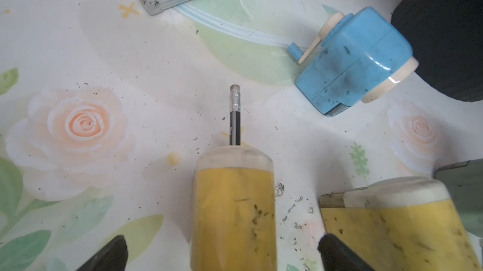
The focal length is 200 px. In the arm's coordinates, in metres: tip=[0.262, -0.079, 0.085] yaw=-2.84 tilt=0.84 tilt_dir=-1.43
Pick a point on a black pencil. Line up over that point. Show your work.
Black pencil: at (235, 117)
Spot straight below the gripper: (227, 247)
Error right in the image ≈ 0.009 m
Error up in the image ≈ 0.072 m
Image right, in the arm's axes = (cos(yaw), sin(yaw)) = (cos(-2.84), sin(-2.84)) = (-0.955, -0.297)
Image up, in the arm's axes = (-sin(yaw), cos(yaw)) = (0.297, -0.955)
Move = error right × image right + error up × image up = 0.009 × (-0.955, -0.297) + 0.072 × (0.297, -0.955) = (0.013, -0.071) m
New position = tip + move = (0.262, -0.079) + (0.013, -0.071) = (0.275, -0.150) m
Distance to move = √(0.013² + (-0.071)²) = 0.072 m
Lined up before moving (within 0.02 m)? 0.072 ≥ 0.02, so no
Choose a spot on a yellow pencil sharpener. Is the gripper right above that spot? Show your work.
Yellow pencil sharpener: at (233, 224)
Spot straight below the gripper: (227, 247)
Error right in the image ≈ 0.002 m
Error up in the image ≈ 0.010 m
Image right, in the arm's axes = (cos(yaw), sin(yaw)) = (cos(-2.84), sin(-2.84)) = (-0.955, -0.297)
Image up, in the arm's axes = (-sin(yaw), cos(yaw)) = (0.297, -0.955)
Move = error right × image right + error up × image up = 0.002 × (-0.955, -0.297) + 0.010 × (0.297, -0.955) = (0.001, -0.010) m
New position = tip + move = (0.262, -0.079) + (0.001, -0.010) = (0.263, -0.089) m
Distance to move = √(0.001² + (-0.010)²) = 0.010 m
Lined up (within 0.02 m)? 0.010 < 0.02, so yes
